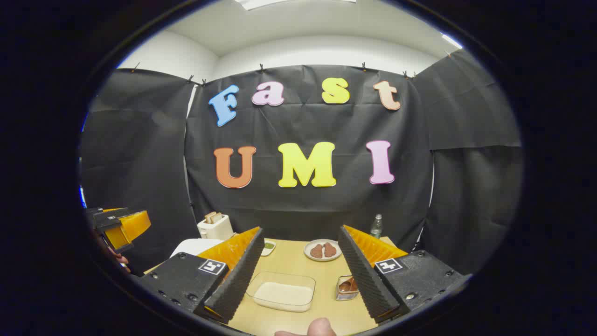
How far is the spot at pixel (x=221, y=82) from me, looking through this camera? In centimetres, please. 91.8
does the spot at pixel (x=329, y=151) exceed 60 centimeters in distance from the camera Yes
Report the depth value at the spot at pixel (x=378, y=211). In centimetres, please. 87.4
